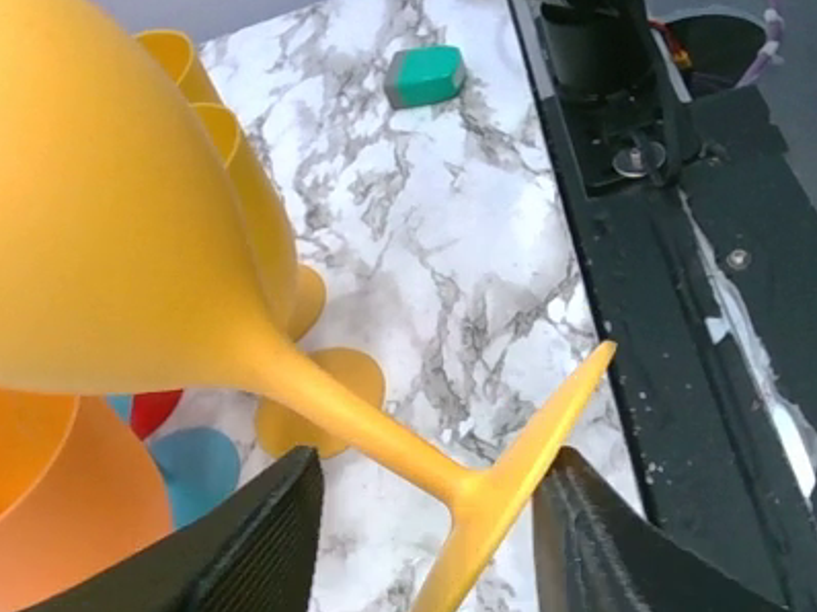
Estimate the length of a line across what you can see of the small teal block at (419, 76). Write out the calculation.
Physical size ≈ 5.5 cm
Opposite edges: (387, 82), (464, 69)
Size in the image = √((464 − 387)² + (82 − 69)²) = 78 px
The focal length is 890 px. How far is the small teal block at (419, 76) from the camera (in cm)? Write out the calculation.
Distance = focal length × physical size / size in the image = 890 × 5.5 / 78 = 62.8 cm
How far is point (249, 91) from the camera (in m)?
0.714
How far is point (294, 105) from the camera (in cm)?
68.0
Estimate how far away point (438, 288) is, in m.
0.509
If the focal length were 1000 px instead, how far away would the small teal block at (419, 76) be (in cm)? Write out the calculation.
Distance = focal length × physical size / size in the image = 1000 × 5.5 / 78 = 70.5 cm
